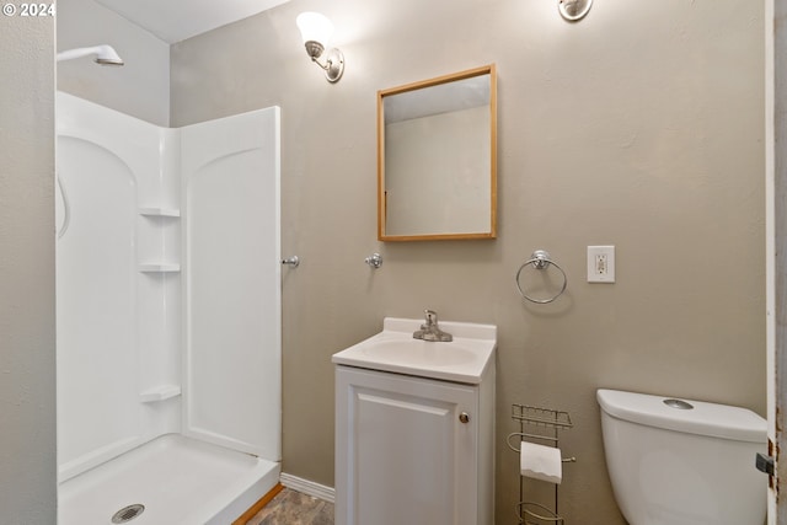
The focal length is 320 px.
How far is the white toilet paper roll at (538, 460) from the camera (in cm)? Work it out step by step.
Opposite edges: (521, 441), (561, 483)
True span ≈ 17.3 cm
Apparent span = √((561 − 521)² + (483 − 441)²) = 58 px
Depth = focal length × true span / apparent span = 320 × 17.3 / 58 = 95.4 cm
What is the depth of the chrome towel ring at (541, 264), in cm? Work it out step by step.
Opposite edges: (523, 262), (557, 298)
True span ≈ 17.7 cm
Apparent span = √((557 − 523)² + (298 − 262)²) = 50 px
Depth = focal length × true span / apparent span = 320 × 17.7 / 50 = 113.3 cm
